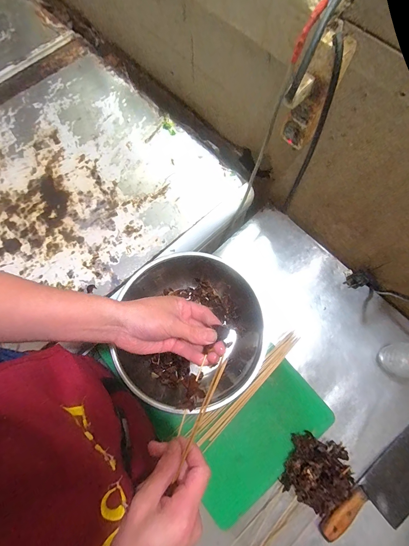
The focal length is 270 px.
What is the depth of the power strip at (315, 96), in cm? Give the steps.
Edge pixels: (346, 35), (288, 145)
Actual span: about 20.1 cm
Span in pixels = sqrt((346 - 288)^2 + (145 - 35)^2) = 124 px
Depth = focal length * actual span / span in pixels = 270 * 20.1 / 124 = 43.8 cm
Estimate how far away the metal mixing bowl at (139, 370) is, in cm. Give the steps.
Edge pixels: (192, 251), (192, 413)
Actual span: about 35.0 cm
Span in pixels = 413 - 251 = 162 px
Depth = focal length * actual span / span in pixels = 270 * 35.0 / 162 = 58.3 cm
